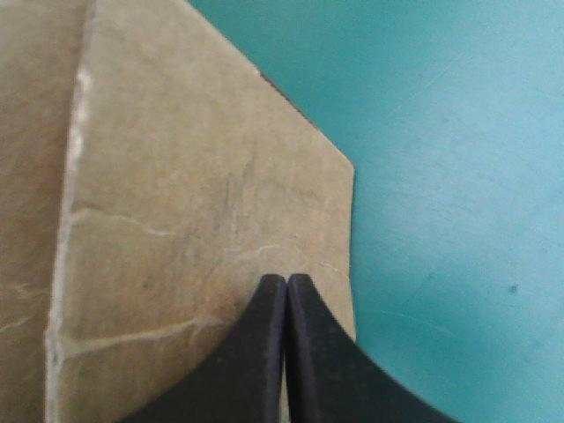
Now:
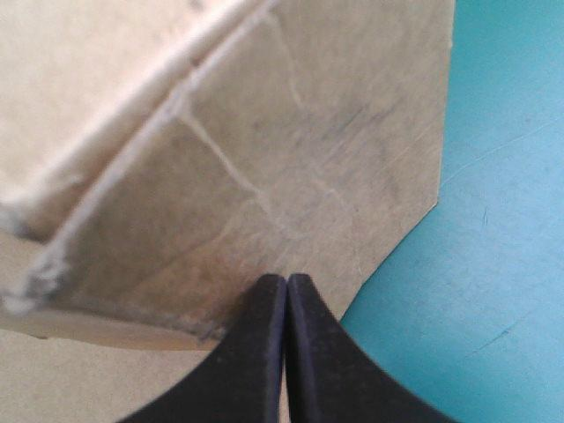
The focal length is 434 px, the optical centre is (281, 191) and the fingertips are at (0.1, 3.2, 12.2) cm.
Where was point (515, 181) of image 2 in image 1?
[417, 137]
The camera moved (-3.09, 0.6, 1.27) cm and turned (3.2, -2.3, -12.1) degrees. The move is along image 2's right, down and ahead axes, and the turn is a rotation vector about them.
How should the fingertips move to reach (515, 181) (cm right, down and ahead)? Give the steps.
Match in image 1: (417, 137)
Lens distortion: small
With the camera's turn undone = (417, 137) rotated by (-3.2, 2.3, 12.1) degrees = (442, 193)
Parallax in x = 442 - 515 = -73 px
Pixels from centre = 442 - 281 = 161 px
Depth = (focal length * move right - pixels from centre * move ahead) / parallax = (434 * (-3.09) - 161 * 1.27) / (-73) = (-1341.06 - 204.47) / (-73) = -1545.53 / (-73) = 21.2 cm
Right of the camera = (x - centre x) * depth / focal length = (515 - 281) * 21.2 / 434 = 11.4 cm
Down from the camera = (y - centre y) * depth / focal length = (181 - 191) * 21.2 / 434 = -0.5 cm
From the fingertips = (right, down, depth) - fingertips = (11.4, -0.5, 21.2) - (0.1, 3.2, 12.2) = (11.3, -3.7, 9.0) cm
Is that point where the fingertips would close? no
